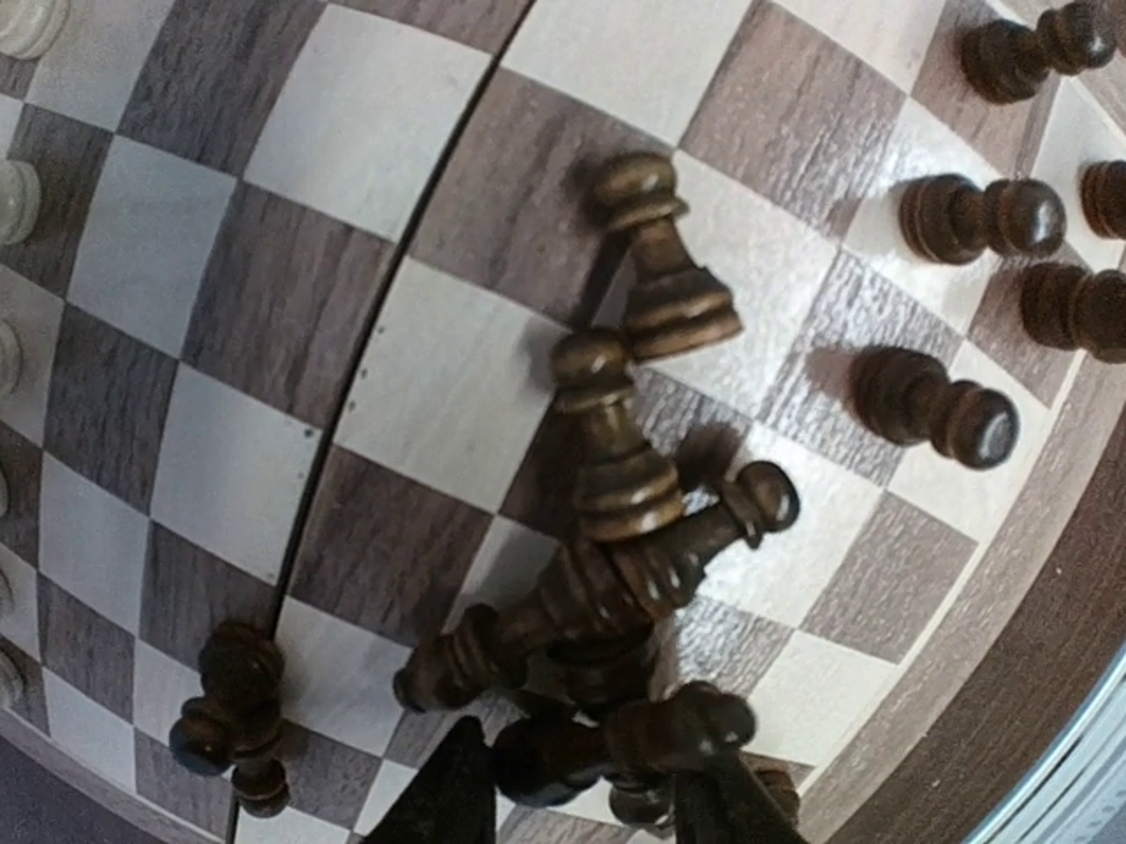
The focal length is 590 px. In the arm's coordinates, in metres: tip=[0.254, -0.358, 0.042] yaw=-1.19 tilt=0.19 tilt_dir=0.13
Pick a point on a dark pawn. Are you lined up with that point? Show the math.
Dark pawn: at (908, 403)
Going straight down, the gripper lands at: (586, 745)
Offset right in the picture ≈ 0.048 m
Offset up in the picture ≈ 0.060 m
Picture right, in the arm's axes = (cos(yaw), sin(yaw)) = (cos(-1.19), sin(-1.19)) = (0.372, -0.928)
Picture up, in the arm's axes = (-sin(yaw), cos(yaw)) = (0.928, 0.372)
Move = offset right * picture right + offset up * picture up = 0.048 * (0.372, -0.928) + 0.060 * (0.928, 0.372) = (0.074, -0.022) m
Target = tip + move = (0.254, -0.358) + (0.074, -0.022) = (0.328, -0.380) m
Distance to move = sqrt(0.074^2 + (-0.022)^2) = 0.077 m
Lined up (within 0.02 m)? 0.077 >= 0.02, so no
